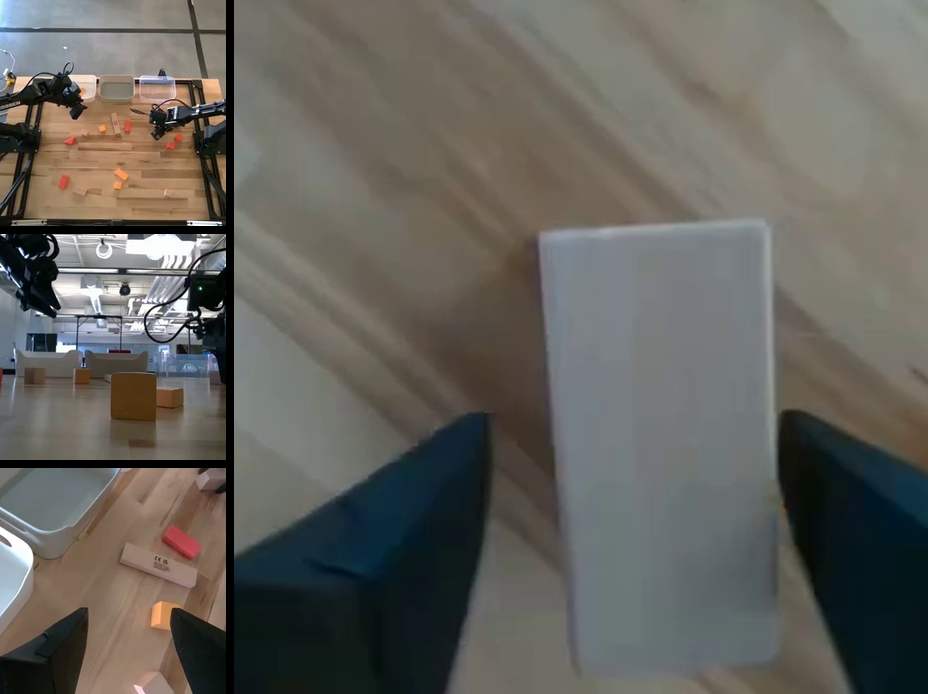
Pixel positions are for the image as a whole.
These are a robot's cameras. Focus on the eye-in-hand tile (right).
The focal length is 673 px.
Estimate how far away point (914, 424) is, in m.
0.124
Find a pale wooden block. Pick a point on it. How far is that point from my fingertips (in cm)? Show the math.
Where the fingertips would meet: pixel (645, 439), depth ≈ 10.9 cm
Pale wooden block: pixel (653, 364), depth ≈ 8.7 cm
Ahead = object depth - fingertip depth = 8.7 - 10.9 = -2.2 cm
Right of the fingertips ≈ -0.1 cm
Down from the fingertips ≈ -1.3 cm
Distance = √(ahead² + right² + down²) = √((-2.2)² + (-0.1)² + (-1.3)²) = 2.6 cm
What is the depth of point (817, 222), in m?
0.118
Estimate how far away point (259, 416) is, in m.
0.114
